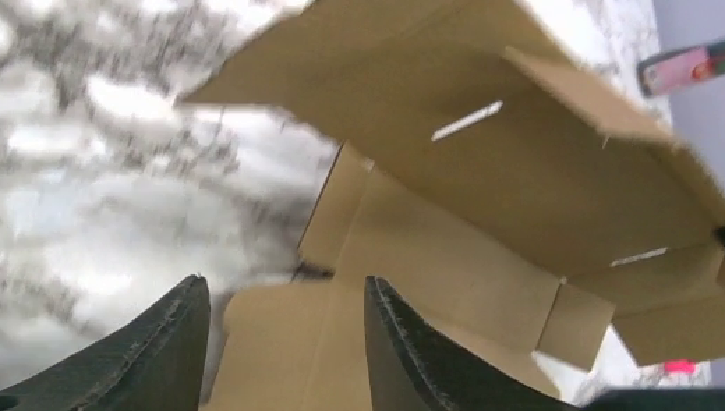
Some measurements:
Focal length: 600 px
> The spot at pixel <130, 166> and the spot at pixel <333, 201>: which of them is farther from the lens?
the spot at pixel <333, 201>
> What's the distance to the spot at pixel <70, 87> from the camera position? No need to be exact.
8 inches
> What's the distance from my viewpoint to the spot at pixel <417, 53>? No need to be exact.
8 inches
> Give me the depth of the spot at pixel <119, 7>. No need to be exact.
9 inches
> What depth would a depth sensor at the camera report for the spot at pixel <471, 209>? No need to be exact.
11 inches
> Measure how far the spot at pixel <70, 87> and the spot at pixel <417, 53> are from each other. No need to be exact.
5 inches
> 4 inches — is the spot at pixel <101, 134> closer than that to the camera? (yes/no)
no
